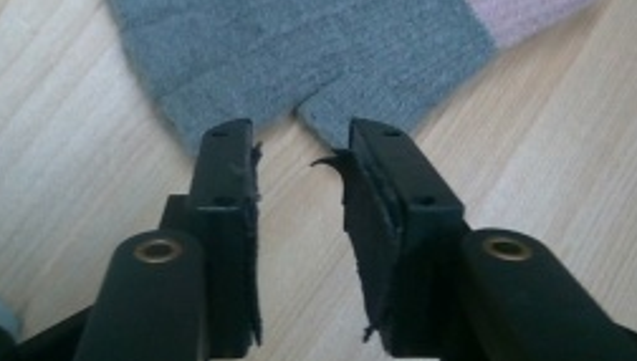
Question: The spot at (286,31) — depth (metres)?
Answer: 0.180 m

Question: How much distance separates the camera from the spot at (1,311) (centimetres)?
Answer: 13.4 cm

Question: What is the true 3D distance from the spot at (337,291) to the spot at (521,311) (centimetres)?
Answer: 9.8 cm

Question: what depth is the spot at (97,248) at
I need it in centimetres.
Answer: 15.1 cm

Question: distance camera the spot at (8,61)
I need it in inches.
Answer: 6.3 in

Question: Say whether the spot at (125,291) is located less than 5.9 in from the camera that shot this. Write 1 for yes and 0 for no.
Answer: 1

